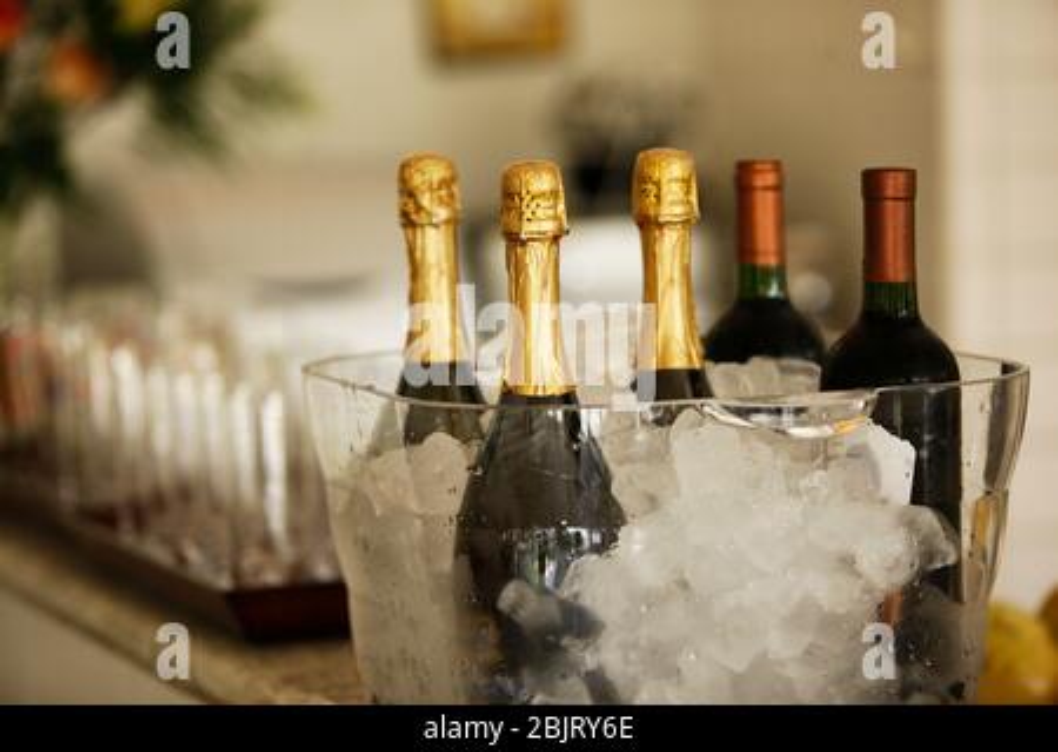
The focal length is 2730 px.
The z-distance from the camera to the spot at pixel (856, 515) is 145.0 centimeters.
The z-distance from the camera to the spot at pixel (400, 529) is 152.5 centimeters.
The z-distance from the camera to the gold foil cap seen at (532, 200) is 144.3 centimeters.
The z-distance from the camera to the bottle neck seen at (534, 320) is 148.3 centimeters.
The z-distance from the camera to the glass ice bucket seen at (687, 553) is 144.0 centimeters.
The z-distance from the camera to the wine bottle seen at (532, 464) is 145.8 centimeters.
